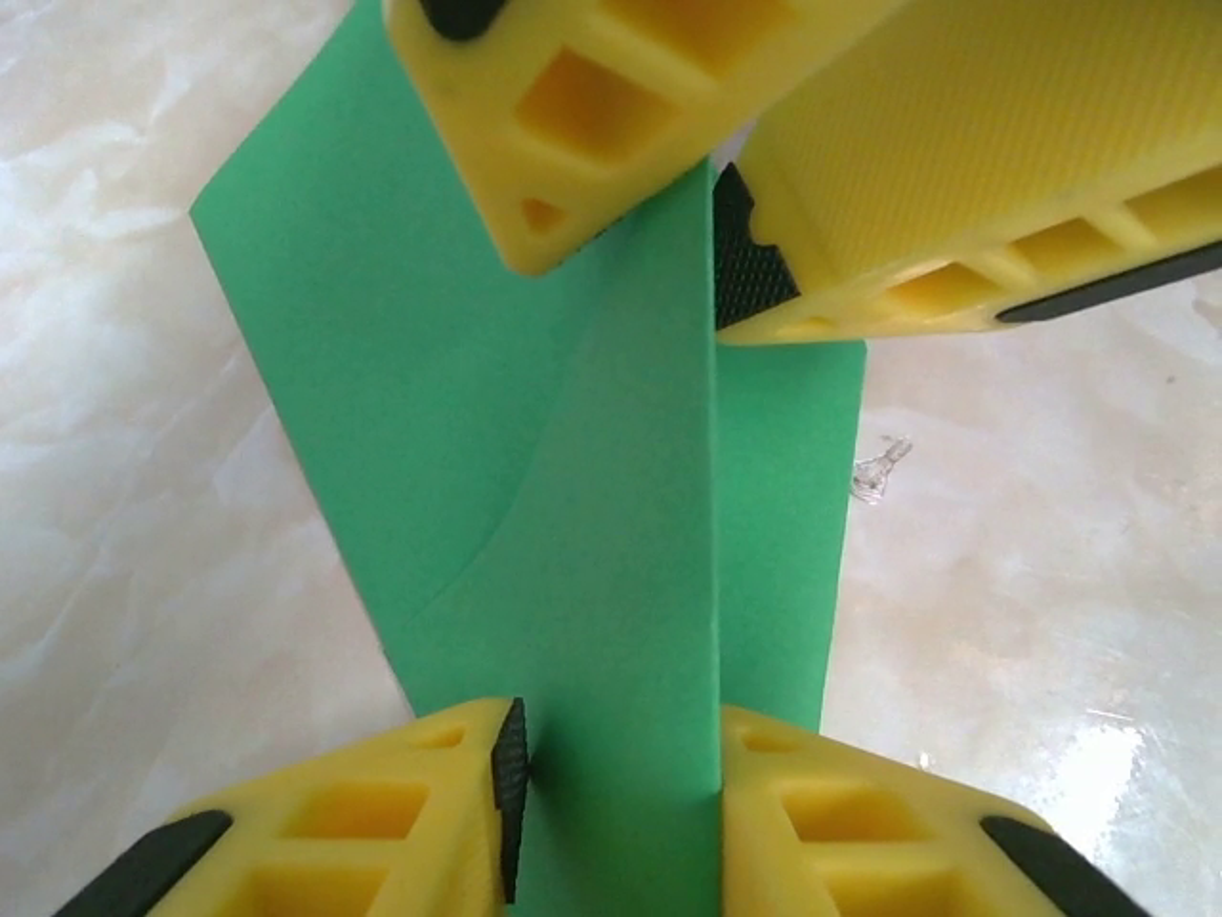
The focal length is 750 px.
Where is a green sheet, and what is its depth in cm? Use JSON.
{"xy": [503, 438], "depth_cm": 11.5}
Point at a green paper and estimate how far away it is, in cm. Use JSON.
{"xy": [787, 400], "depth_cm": 12.8}
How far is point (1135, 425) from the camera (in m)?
0.128
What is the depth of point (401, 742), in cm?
7.8
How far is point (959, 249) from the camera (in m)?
0.067
